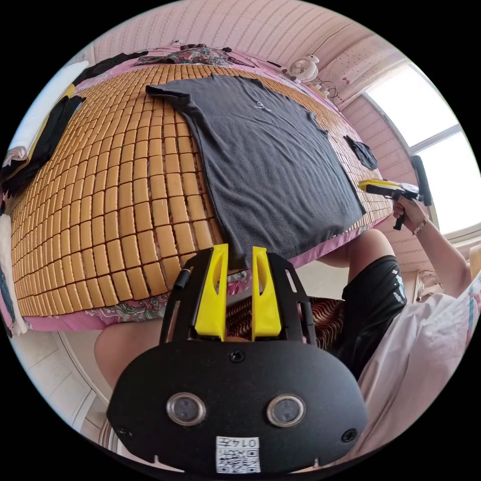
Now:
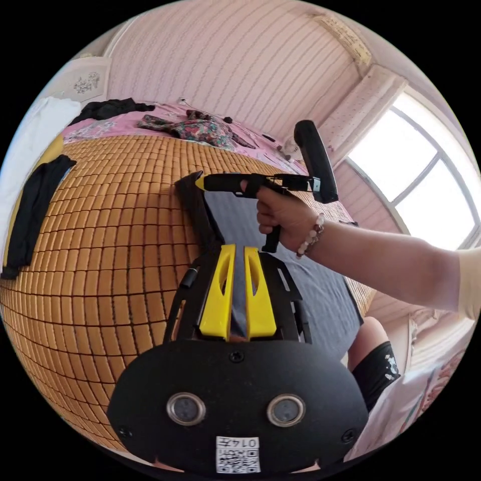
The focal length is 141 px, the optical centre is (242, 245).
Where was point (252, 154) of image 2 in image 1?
[249, 70]
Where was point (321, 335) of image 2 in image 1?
[306, 193]
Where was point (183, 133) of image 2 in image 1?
[176, 59]
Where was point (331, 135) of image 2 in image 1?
[346, 68]
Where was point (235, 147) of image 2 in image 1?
[230, 64]
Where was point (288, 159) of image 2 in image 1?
[293, 80]
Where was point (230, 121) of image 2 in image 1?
[229, 50]
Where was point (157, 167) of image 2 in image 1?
[154, 79]
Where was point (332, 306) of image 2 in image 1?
[324, 179]
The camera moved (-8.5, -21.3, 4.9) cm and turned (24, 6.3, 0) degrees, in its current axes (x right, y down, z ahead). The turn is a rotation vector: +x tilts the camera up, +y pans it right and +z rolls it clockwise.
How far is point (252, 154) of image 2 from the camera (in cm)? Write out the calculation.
In image 1: (249, 70)
Lens distortion: too large to triangulate
Depth ≈ 72.9 cm
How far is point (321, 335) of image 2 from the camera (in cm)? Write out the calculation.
In image 1: (306, 193)
Lens distortion: too large to triangulate
Depth ≈ 27.2 cm
